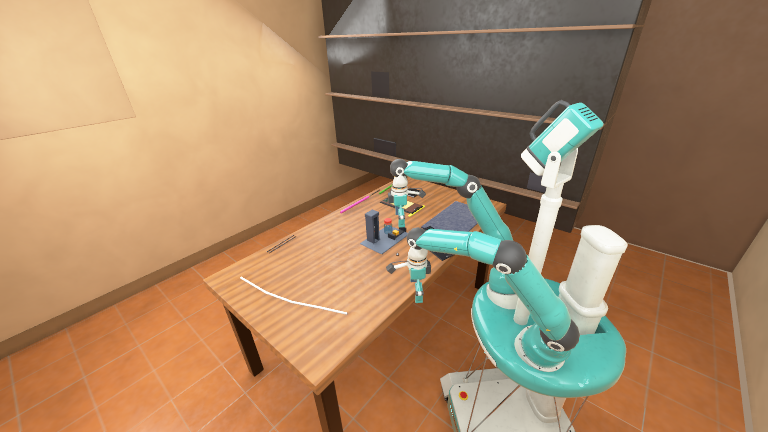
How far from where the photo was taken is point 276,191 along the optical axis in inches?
134.12

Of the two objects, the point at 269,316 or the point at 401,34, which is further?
the point at 401,34

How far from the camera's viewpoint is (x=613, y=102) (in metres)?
1.868

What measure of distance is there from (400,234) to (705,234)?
2.694m

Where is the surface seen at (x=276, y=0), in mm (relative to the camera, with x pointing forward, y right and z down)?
(2812, -952, -1908)

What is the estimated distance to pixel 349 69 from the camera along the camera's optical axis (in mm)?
2950

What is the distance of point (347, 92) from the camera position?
10.114 ft

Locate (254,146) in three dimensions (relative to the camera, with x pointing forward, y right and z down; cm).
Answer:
(306.4, -125.0, -67.1)

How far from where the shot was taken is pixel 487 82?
7.199 feet

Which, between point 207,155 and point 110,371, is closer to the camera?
point 110,371

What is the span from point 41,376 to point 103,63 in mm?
2050

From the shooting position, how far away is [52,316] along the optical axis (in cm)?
228.2

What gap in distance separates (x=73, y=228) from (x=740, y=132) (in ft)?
15.761

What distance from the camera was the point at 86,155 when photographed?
7.094ft

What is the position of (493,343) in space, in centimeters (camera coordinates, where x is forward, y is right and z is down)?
(115.9, 40.0, 46.5)

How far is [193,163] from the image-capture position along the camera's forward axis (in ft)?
8.835

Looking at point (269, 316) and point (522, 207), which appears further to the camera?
point (522, 207)

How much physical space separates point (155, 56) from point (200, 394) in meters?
2.310

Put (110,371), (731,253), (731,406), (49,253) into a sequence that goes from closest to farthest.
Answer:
(731,406), (110,371), (49,253), (731,253)

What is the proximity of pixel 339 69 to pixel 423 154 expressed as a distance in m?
1.178

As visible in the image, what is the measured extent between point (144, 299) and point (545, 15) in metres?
3.507

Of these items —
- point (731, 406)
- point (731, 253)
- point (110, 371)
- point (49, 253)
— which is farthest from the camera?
point (731, 253)

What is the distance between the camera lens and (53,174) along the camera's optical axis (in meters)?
2.068
